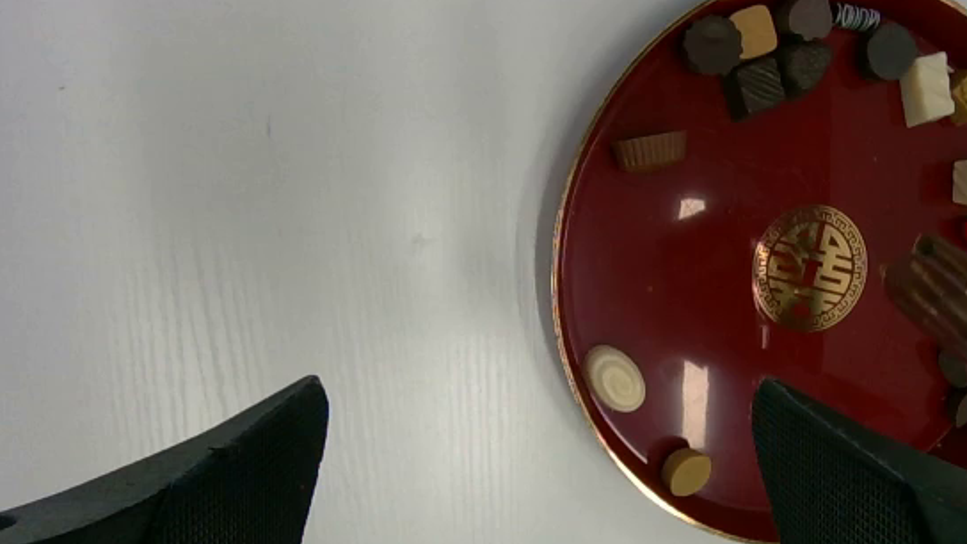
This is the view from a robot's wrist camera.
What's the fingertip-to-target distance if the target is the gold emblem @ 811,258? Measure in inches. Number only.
10.9
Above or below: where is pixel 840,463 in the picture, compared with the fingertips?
below
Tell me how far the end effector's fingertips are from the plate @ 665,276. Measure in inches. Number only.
8.9
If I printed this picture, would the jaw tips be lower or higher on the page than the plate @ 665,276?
lower
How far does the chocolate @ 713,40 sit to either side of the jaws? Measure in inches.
right 3.2
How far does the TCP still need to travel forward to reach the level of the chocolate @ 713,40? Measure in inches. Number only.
9.2
